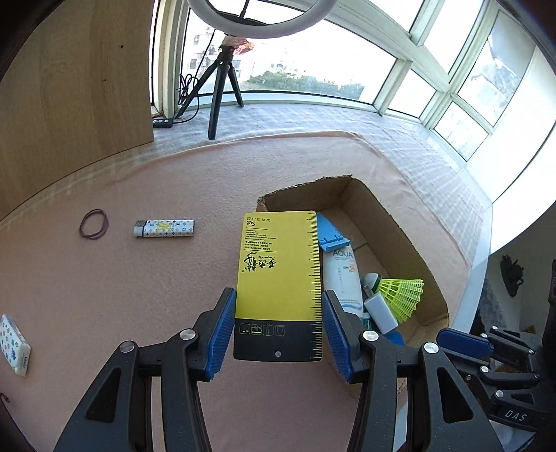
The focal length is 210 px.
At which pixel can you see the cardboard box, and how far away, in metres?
[400,229], 0.265 metres

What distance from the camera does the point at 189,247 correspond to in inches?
9.59

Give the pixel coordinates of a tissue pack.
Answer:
(15, 344)

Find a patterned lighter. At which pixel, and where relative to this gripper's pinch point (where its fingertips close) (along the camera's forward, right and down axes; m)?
[164,227], offset (0.107, -0.142, -0.046)

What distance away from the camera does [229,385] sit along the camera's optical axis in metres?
0.173

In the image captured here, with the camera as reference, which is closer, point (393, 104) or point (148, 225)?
point (148, 225)

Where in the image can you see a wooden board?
(80, 87)

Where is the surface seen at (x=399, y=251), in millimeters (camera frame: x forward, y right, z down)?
(273, 172, 21)

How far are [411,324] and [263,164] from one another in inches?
14.03

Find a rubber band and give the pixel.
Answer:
(94, 224)

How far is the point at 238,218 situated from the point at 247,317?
0.193 meters

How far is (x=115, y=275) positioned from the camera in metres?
0.196

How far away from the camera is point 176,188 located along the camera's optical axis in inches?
11.24

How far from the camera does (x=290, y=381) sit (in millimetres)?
188

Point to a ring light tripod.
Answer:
(222, 87)

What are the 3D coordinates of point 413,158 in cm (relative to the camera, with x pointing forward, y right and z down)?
(62.3, 48.4, -28.4)

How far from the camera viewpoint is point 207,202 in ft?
0.939

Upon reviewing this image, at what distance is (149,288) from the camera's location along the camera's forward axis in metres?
0.203

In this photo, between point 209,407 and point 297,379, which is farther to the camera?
point 297,379

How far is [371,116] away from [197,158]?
781 mm

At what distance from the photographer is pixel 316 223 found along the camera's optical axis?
139mm

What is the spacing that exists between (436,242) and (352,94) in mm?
680
